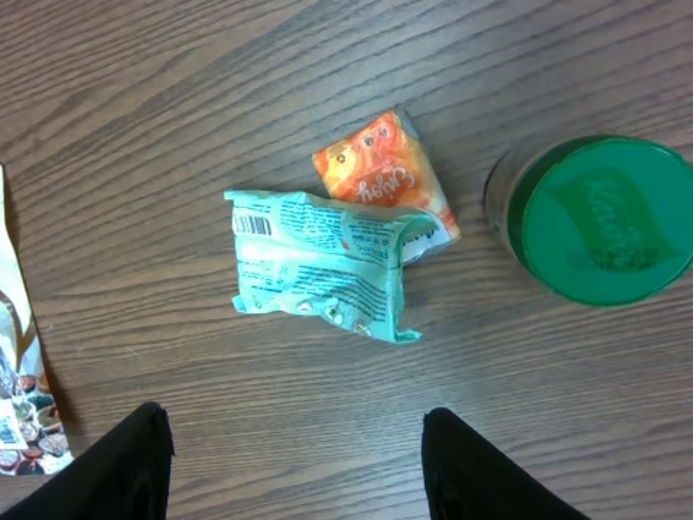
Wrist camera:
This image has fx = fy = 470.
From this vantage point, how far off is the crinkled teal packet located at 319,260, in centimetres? About 25.0 cm.
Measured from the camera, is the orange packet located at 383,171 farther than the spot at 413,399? No.
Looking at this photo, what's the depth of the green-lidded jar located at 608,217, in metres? About 0.185 m.
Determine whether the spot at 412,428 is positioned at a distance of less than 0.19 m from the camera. No.
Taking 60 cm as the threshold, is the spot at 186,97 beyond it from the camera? No.
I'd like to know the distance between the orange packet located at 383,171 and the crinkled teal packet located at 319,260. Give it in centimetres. About 5.7 cm.
